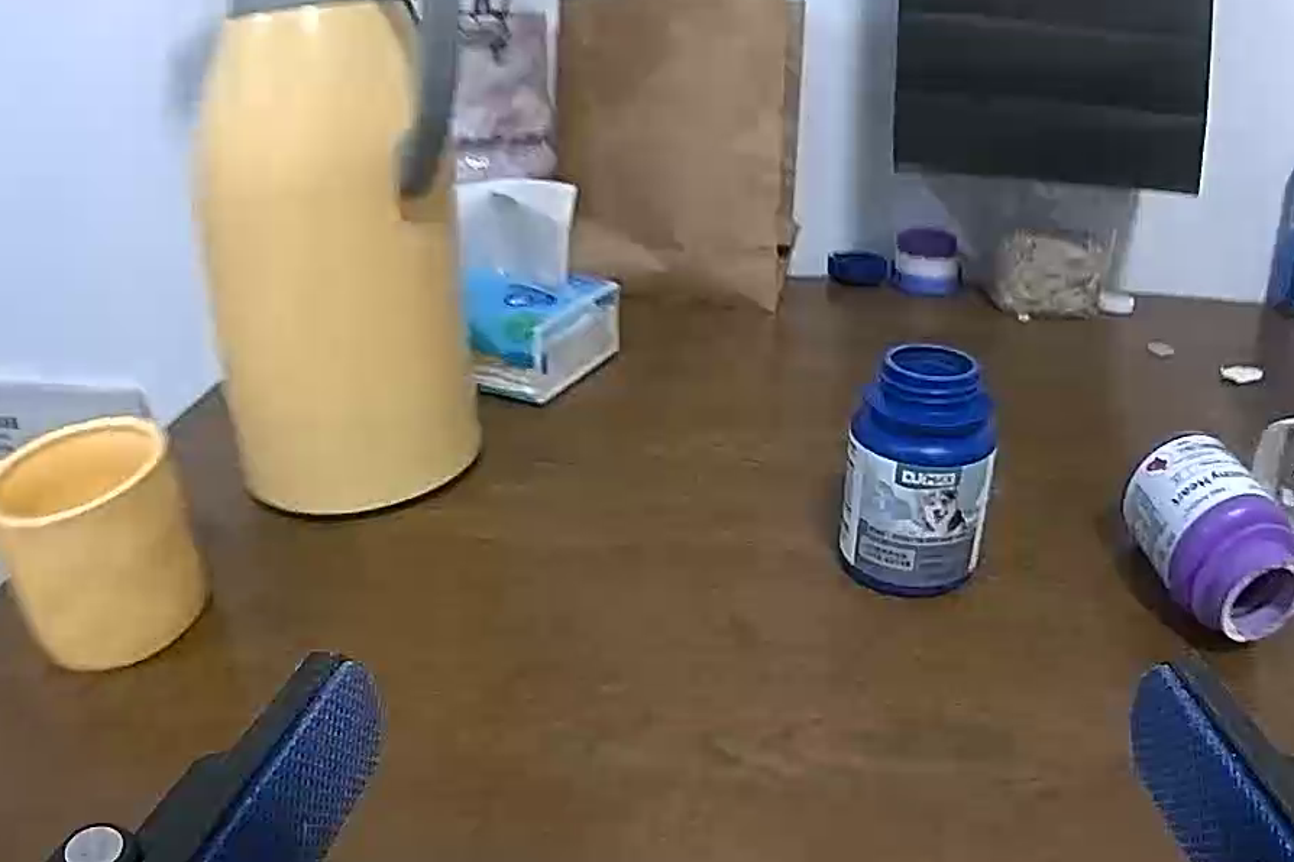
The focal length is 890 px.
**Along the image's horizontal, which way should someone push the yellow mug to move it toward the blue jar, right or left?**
Right

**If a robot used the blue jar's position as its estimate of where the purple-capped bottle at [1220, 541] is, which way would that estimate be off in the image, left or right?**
Left

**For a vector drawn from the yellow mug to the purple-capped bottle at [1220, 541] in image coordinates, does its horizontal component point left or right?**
Right

